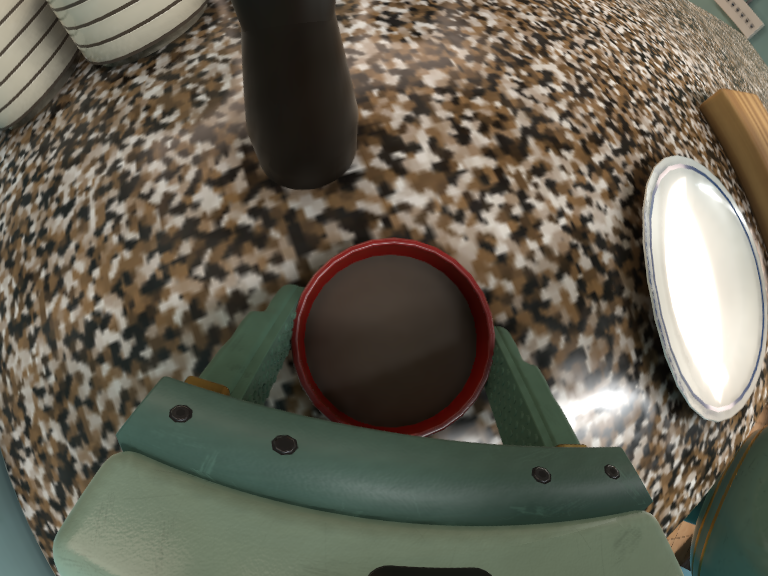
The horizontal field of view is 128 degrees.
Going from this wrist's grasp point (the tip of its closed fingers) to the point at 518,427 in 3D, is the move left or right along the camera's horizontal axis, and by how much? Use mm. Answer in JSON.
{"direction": "right", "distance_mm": 39}

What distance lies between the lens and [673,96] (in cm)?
24.5

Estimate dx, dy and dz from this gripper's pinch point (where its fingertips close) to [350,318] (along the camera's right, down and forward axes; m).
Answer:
(-0.019, -0.004, -0.006)

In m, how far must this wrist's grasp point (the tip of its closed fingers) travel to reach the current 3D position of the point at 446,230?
0.061

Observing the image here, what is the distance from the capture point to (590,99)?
0.710 feet

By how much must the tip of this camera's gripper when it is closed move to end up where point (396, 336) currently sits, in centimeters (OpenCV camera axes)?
(0.1, 0.4, -0.5)

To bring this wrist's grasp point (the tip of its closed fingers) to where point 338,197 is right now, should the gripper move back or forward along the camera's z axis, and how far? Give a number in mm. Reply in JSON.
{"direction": "forward", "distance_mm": 23}

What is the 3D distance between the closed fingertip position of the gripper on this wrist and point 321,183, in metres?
0.083

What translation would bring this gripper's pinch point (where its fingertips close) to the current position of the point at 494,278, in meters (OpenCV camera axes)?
(0.053, -0.022, 0.023)

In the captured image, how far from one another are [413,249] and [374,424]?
0.077 metres

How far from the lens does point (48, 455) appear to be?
0.124 m

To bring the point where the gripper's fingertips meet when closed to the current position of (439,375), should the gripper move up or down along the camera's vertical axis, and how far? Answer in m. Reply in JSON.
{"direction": "down", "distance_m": 0.021}

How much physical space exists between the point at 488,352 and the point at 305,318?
7.8 cm

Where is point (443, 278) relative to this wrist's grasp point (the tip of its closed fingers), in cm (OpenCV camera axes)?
(2.2, -2.1, 0.2)

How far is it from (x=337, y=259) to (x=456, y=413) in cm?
7.9

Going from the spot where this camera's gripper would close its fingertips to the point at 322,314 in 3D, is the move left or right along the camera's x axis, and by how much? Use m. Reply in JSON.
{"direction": "left", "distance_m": 0.031}

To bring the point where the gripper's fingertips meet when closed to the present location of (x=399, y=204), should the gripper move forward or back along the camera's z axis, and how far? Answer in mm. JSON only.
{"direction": "forward", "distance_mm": 26}

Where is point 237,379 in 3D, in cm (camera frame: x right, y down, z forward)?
(-3.9, 2.4, 8.3)

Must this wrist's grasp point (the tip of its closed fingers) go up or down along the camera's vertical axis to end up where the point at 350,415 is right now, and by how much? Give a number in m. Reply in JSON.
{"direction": "down", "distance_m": 0.037}

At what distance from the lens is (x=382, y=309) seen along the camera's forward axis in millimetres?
148
